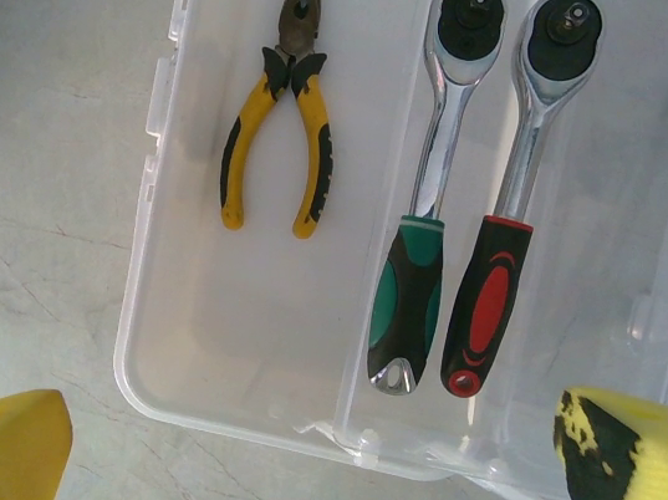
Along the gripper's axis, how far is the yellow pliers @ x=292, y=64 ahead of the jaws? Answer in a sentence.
Measured along the approach axis, the fingertips are short of the yellow pliers @ x=292, y=64 by 19.9 cm.

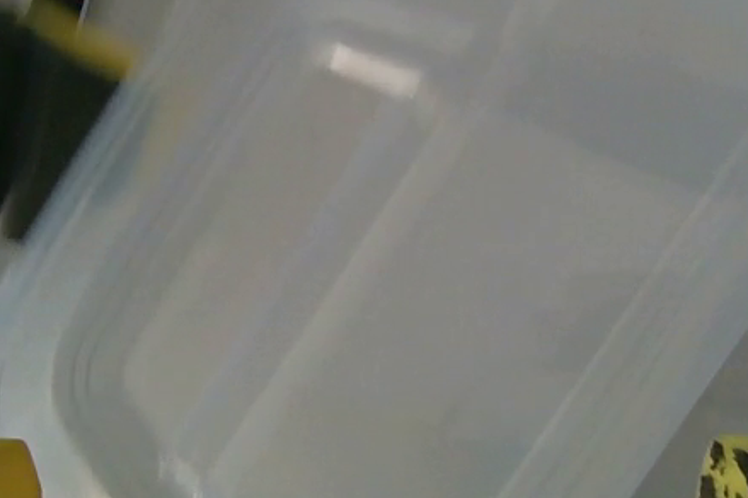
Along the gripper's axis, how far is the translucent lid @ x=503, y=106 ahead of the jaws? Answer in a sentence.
Measured along the approach axis, the fingertips are short of the translucent lid @ x=503, y=106 by 17.5 cm.

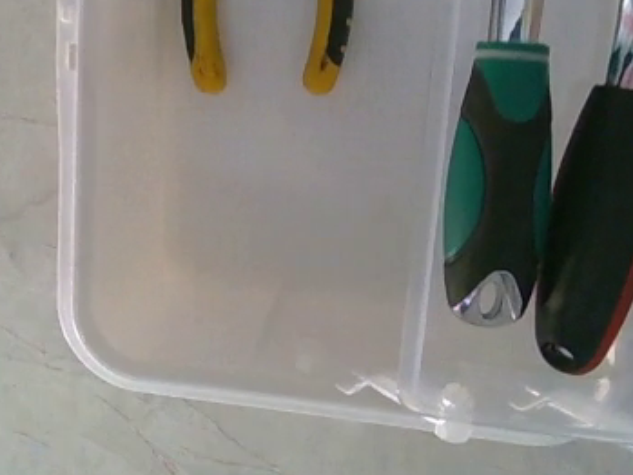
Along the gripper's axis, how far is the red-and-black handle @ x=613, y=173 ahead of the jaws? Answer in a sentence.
Measured along the approach axis, the fingertips are short of the red-and-black handle @ x=613, y=173 by 7.1 cm.

